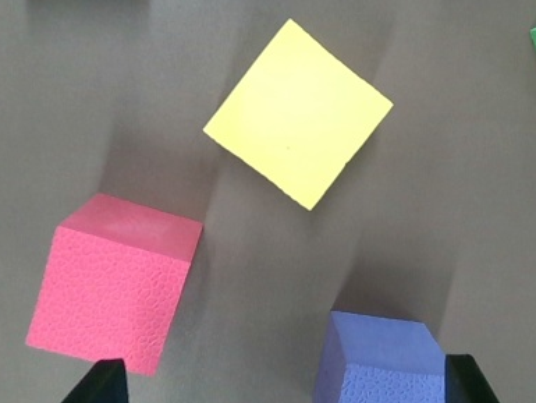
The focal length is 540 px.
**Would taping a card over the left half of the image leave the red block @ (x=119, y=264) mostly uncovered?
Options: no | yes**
no

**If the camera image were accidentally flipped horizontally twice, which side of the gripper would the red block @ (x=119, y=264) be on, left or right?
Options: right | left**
left

